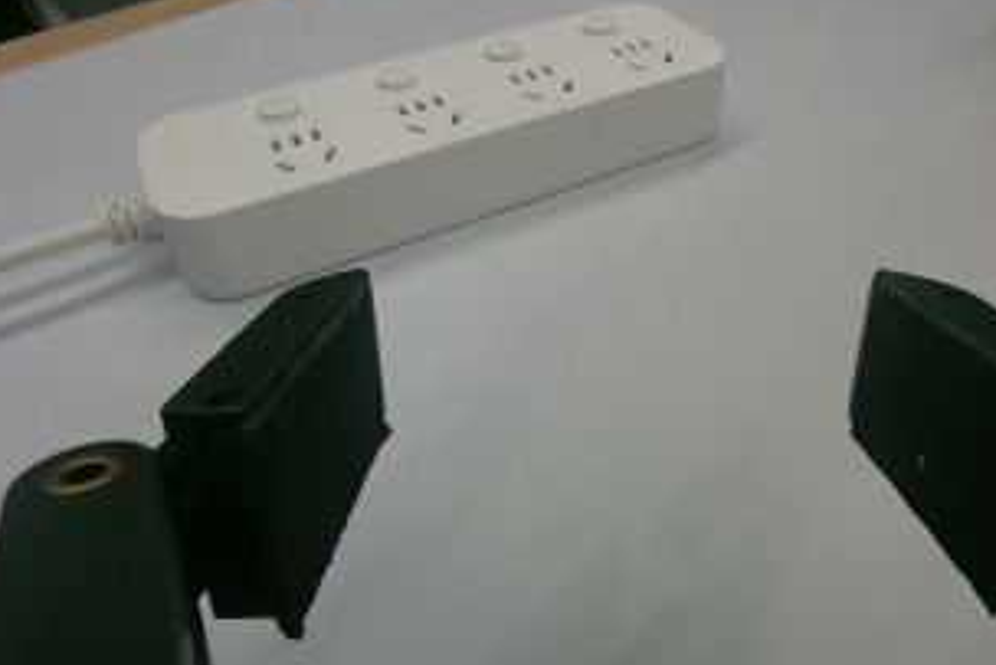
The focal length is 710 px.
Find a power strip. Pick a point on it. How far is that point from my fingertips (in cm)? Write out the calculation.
Where the fingertips would meet: pixel (601, 320), depth ≈ 10.8 cm
Power strip: pixel (312, 171), depth ≈ 21.6 cm
Forward = object depth - fingertip depth = 21.6 - 10.8 = 10.8 cm
Right of the fingertips ≈ -8.3 cm
Down from the fingertips ≈ -5.0 cm
Total distance = sqrt(forward^2 + right^2 + down^2) = sqrt(10.8^2 + (-8.3)^2 + (-5.0)^2) = 14.5 cm
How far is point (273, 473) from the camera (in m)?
0.075
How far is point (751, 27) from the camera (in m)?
0.355
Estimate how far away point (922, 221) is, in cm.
24.2
